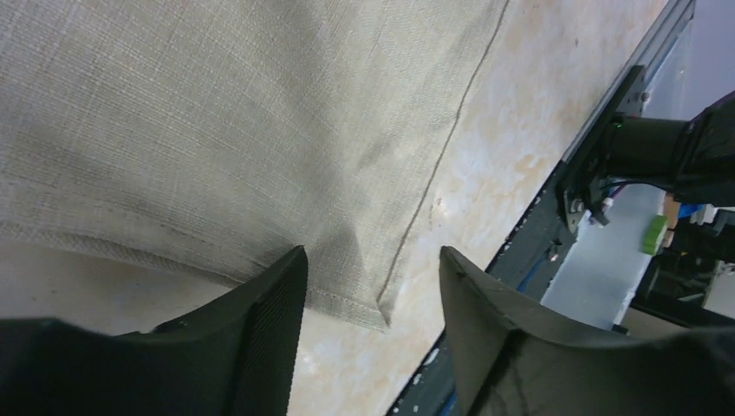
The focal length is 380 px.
Measure the gap from the fingertips to the cloth located at (225, 127). (Unit: cm)
7.2

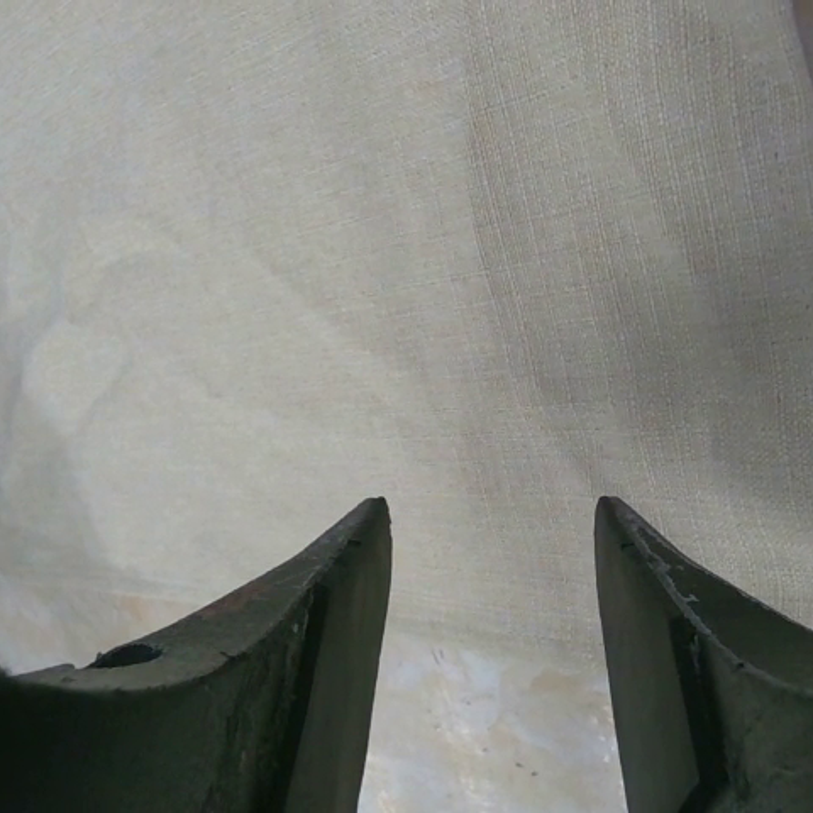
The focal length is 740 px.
Measure the gap from the fingertips to the cloth located at (259, 261). (Unit: cm)
12.4

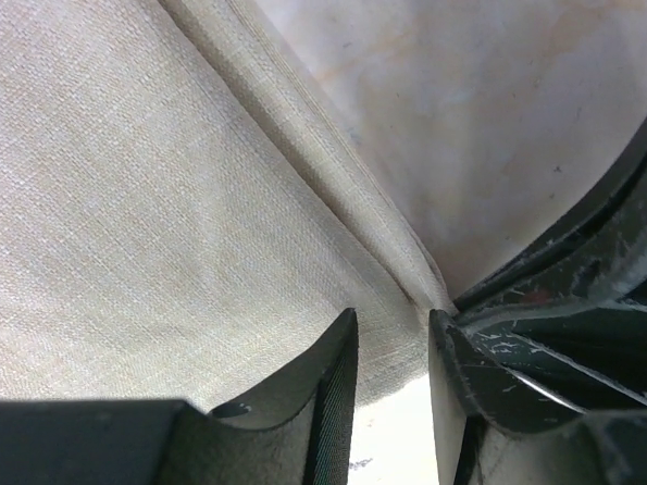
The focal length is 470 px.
Measure the gap from the fingertips to the cloth located at (163, 225). (Unit: cm)
7.5

